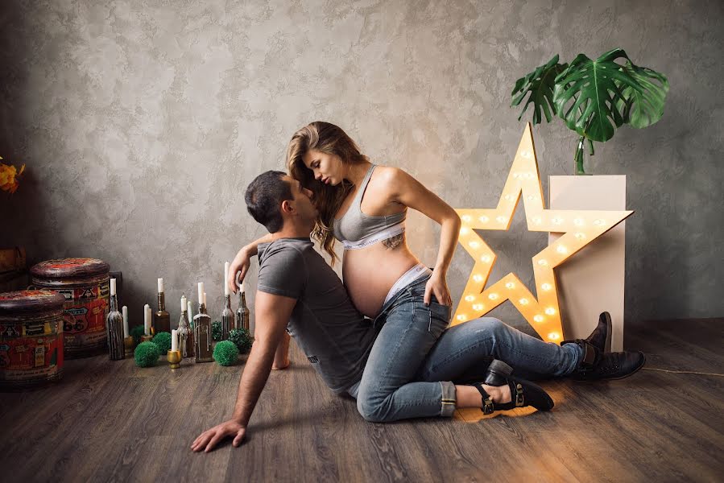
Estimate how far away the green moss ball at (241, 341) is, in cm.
298.8
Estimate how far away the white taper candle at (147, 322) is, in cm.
303.1
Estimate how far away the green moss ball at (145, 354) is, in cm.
278.5
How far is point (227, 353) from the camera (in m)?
2.799
